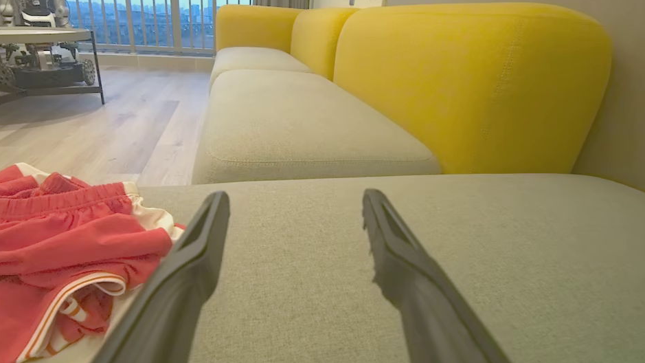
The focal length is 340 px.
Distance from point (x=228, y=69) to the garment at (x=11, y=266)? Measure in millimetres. 1543 mm.
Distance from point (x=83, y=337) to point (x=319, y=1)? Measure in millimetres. 3227 mm.
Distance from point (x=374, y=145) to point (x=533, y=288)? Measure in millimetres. 494 mm.
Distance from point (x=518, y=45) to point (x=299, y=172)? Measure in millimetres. 513 mm.
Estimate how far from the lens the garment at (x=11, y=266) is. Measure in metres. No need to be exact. 0.22 m.
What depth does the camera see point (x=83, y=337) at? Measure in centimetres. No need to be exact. 24 cm.
